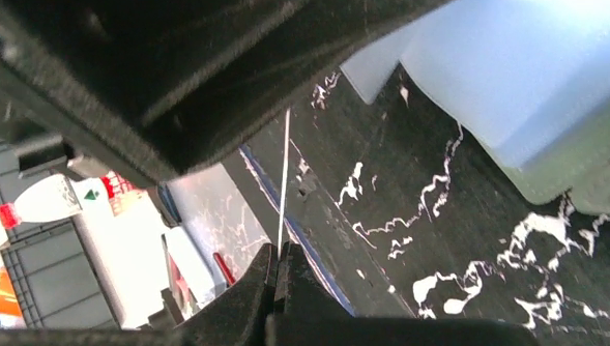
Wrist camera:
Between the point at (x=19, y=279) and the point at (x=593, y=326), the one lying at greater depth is the point at (x=19, y=279).
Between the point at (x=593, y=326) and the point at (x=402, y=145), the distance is 3.8 inches.
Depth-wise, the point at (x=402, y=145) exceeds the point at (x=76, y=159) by 4.3 inches.
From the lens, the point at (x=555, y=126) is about 5.1 inches away.
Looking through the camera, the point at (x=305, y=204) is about 11.8 inches away.
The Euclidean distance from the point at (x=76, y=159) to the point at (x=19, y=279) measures 95.2 inches.
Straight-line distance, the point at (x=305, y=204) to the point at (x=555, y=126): 7.4 inches.
